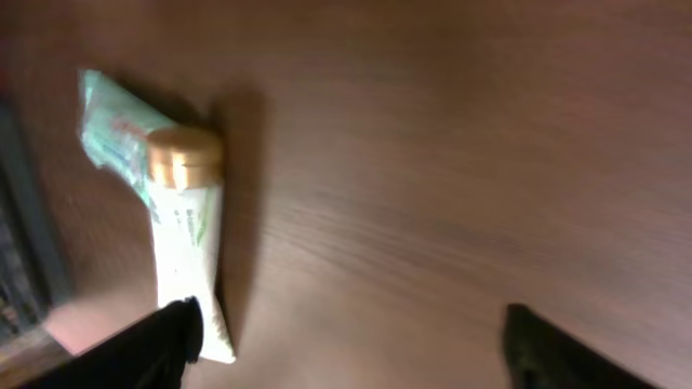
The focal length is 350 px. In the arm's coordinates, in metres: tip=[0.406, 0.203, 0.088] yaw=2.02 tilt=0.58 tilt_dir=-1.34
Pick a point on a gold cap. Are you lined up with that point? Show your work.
Gold cap: at (184, 147)
Spot straight below the gripper: (450, 213)
Gap right in the picture ≈ -0.164 m
Gap up in the picture ≈ 0.021 m
Picture right, in the arm's axes = (cos(yaw), sin(yaw)) = (cos(2.02), sin(2.02)) = (-0.434, 0.901)
Picture up, in the arm's axes = (-sin(yaw), cos(yaw)) = (-0.901, -0.434)
Move = gap right × picture right + gap up × picture up = -0.164 × (-0.434, 0.901) + 0.021 × (-0.901, -0.434) = (0.052, -0.157) m
Target = tip + move = (0.406, 0.203) + (0.052, -0.157) = (0.458, 0.046) m
Distance to move = √(0.052² + (-0.157)²) = 0.165 m
Lined up (within 0.02 m)? 0.165 ≥ 0.02, so no
